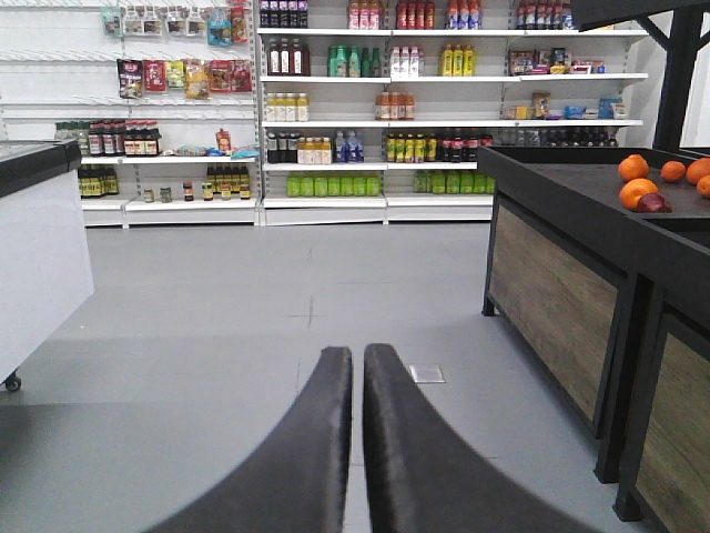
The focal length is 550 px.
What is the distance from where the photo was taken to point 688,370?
1.064m

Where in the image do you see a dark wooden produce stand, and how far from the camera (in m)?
(577, 265), 1.569 m

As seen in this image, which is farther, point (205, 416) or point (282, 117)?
point (282, 117)

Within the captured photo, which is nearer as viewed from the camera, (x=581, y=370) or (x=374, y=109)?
(x=581, y=370)

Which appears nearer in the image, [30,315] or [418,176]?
[30,315]

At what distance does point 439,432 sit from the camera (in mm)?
84

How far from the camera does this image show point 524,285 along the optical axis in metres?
1.989

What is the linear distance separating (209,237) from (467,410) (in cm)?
240.8

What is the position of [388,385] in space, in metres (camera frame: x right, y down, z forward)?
(0.007, 0.024, 0.097)

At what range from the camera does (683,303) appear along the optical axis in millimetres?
1074

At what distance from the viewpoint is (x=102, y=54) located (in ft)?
12.772

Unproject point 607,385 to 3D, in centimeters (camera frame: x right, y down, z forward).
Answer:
(65.3, 35.0, 141.0)

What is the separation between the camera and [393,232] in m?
3.772

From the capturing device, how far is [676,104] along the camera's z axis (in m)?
2.169

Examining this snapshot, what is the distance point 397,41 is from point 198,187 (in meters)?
1.811

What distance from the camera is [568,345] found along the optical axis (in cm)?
164.7

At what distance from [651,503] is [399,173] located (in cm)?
320.7

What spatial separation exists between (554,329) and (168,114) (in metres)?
3.248
